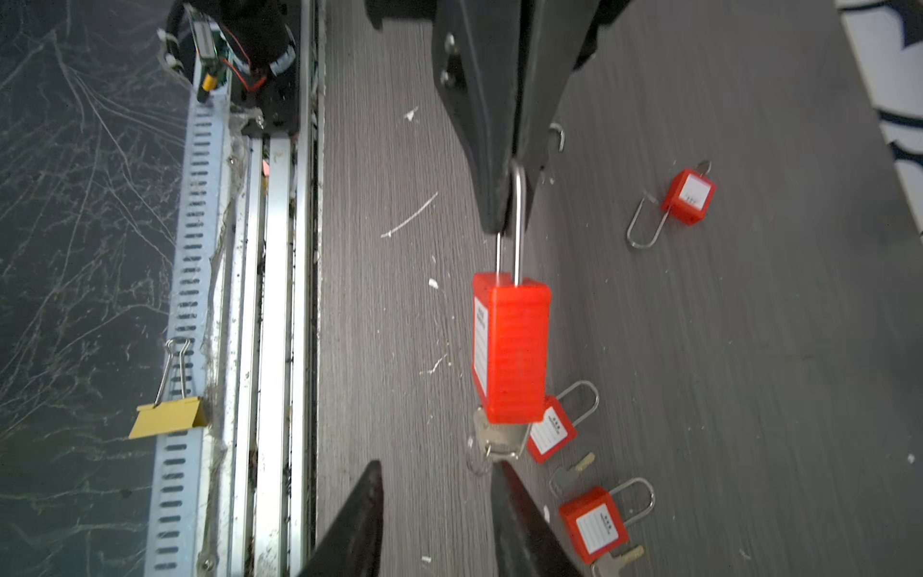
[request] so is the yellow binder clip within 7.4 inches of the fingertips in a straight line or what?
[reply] no
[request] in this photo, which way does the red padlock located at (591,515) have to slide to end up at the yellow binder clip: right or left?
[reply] left
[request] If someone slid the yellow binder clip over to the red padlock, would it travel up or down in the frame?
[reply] down
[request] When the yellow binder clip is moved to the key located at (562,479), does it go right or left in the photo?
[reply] right
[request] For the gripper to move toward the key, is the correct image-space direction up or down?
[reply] down
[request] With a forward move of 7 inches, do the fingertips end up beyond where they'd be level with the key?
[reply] yes
